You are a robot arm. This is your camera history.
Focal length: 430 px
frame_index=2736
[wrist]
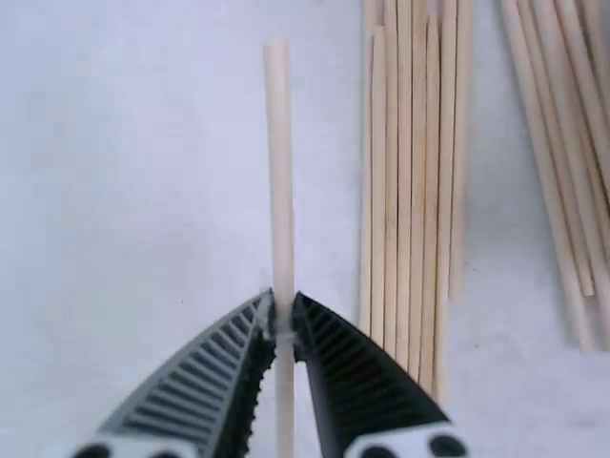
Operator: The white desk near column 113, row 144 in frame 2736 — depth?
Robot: 21.2 centimeters
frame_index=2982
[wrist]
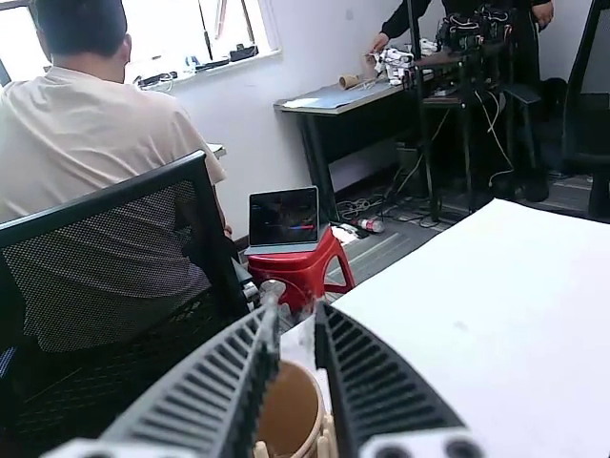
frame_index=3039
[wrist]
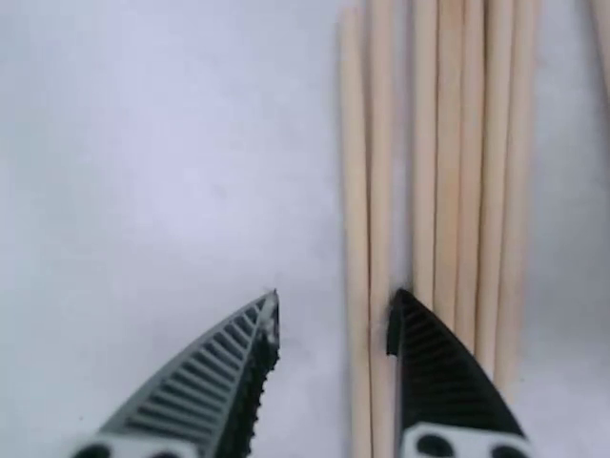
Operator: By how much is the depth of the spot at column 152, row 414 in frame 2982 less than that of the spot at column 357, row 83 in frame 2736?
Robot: 9.6 centimeters
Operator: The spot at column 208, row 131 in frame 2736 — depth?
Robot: 20.0 centimeters
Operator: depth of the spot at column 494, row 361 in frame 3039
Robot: 13.6 centimeters
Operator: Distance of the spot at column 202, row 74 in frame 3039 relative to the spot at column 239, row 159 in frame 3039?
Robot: 2.7 centimeters
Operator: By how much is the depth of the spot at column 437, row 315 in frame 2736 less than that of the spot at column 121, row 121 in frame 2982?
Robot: 65.1 centimeters
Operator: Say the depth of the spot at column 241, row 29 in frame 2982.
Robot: 242.4 centimeters
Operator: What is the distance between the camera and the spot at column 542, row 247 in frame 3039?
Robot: 12.8 centimeters
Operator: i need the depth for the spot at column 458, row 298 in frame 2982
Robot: 57.7 centimeters
